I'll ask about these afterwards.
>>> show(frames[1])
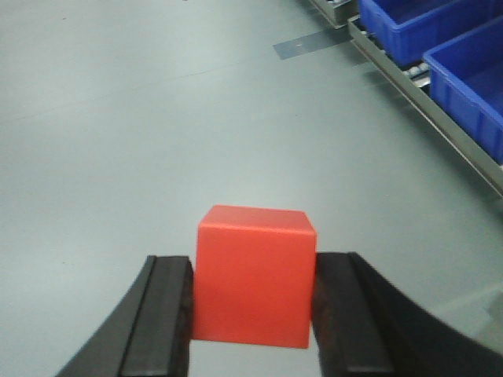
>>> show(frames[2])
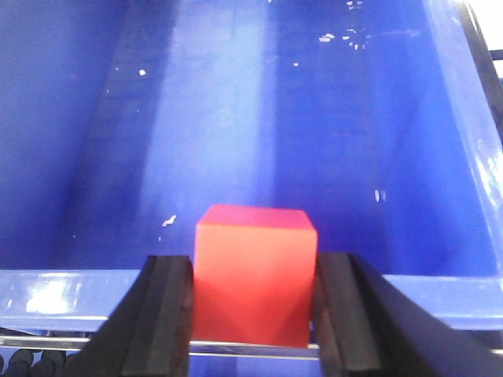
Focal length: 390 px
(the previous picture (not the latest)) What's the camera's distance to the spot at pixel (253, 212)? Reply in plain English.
Estimated at 0.12 m.
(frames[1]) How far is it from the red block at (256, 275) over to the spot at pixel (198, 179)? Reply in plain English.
That's roughly 1.27 m.
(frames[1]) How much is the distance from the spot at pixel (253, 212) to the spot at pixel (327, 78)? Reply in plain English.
It comes to 1.44 m.
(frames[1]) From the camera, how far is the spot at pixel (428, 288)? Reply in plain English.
Its depth is about 1.16 m.
